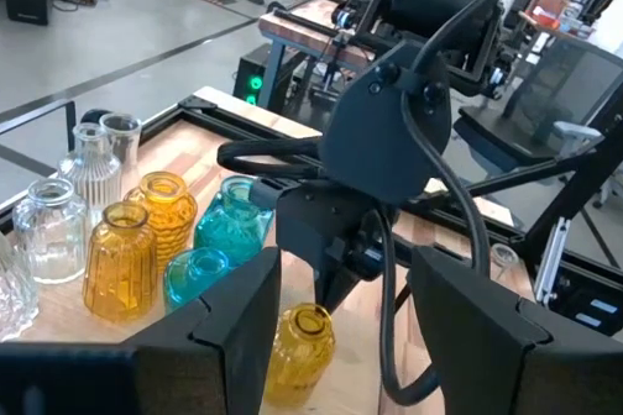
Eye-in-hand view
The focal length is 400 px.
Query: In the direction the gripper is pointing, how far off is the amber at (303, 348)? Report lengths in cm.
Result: Approx. 14.5 centimeters.
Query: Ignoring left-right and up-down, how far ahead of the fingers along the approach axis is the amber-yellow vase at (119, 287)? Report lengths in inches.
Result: Approx. 8.2 inches.
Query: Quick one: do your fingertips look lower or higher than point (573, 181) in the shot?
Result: Lower.
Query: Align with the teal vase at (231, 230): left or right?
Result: Left.
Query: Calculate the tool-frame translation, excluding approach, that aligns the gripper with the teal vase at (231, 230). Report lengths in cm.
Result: 9.0 centimeters to the left and 10.5 centimeters down.
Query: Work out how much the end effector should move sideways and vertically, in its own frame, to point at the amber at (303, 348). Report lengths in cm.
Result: 1.9 centimeters to the left and 15.3 centimeters down.
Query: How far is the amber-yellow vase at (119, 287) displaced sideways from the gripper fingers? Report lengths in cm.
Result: 18.5 centimeters to the left.
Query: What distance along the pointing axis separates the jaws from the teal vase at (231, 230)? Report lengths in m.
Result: Approx. 0.249 meters.
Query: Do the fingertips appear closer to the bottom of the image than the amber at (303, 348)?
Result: No.
